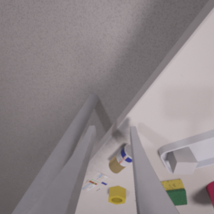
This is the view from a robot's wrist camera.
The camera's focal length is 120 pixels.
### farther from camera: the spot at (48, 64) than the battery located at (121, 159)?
yes

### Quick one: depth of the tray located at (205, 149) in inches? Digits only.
6.9

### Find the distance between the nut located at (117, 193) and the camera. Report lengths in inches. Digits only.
9.8

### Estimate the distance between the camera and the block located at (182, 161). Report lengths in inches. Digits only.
6.2

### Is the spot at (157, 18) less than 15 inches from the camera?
no

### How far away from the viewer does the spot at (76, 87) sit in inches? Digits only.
45.6

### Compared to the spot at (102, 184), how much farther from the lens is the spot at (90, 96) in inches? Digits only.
32.6

